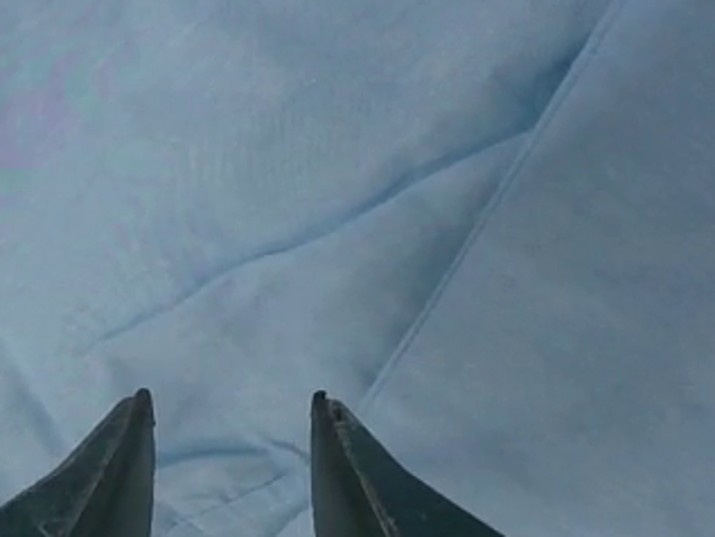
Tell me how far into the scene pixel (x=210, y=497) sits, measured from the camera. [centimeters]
24.0 centimeters
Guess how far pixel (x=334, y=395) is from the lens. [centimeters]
22.0 centimeters
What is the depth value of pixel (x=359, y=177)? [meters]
0.197 meters
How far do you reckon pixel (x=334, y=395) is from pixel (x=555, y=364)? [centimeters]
5.3 centimeters
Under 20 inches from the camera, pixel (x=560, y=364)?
Yes
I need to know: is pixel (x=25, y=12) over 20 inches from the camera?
No
